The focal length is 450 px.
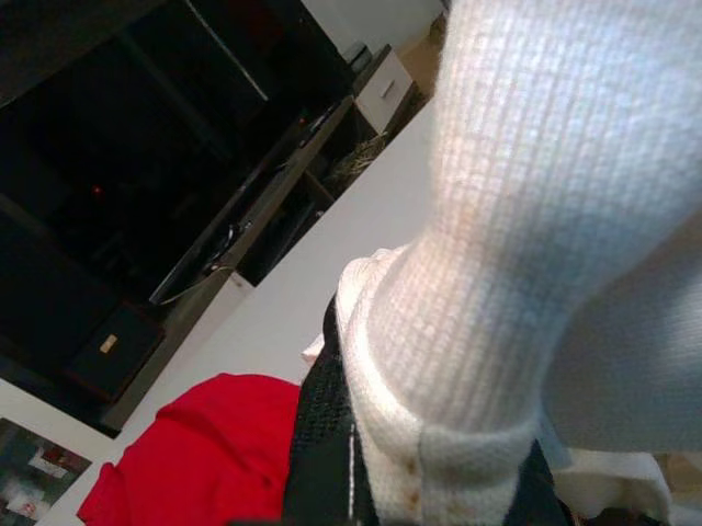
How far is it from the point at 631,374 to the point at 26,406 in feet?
4.009

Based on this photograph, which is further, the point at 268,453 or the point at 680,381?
the point at 268,453

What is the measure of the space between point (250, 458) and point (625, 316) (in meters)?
0.397

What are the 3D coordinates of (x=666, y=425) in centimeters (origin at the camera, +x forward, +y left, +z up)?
(7.3, -5.2, -2.7)

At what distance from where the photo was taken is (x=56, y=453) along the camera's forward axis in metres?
1.033

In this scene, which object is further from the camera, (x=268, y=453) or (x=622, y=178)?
(x=268, y=453)

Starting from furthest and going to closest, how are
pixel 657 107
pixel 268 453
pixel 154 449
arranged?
pixel 154 449 > pixel 268 453 > pixel 657 107

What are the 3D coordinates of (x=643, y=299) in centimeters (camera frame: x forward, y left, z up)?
(6.2, -4.1, -0.5)

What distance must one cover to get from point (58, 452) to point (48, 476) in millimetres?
55

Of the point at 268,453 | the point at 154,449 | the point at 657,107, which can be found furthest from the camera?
the point at 154,449

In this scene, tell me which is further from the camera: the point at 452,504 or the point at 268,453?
the point at 268,453

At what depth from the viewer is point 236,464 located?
41.1 cm

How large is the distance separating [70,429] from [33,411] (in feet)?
0.288

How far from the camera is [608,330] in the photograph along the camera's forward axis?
0.066 metres

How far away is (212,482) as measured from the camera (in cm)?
40.8

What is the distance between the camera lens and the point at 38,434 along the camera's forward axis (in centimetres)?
98.5

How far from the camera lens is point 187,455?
45.7cm

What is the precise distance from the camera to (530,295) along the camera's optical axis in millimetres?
52

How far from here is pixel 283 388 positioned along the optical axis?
44.7 cm

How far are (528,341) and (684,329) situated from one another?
0.028 meters

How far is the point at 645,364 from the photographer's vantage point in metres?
0.067

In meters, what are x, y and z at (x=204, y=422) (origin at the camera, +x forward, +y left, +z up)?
(0.477, 0.159, -0.169)
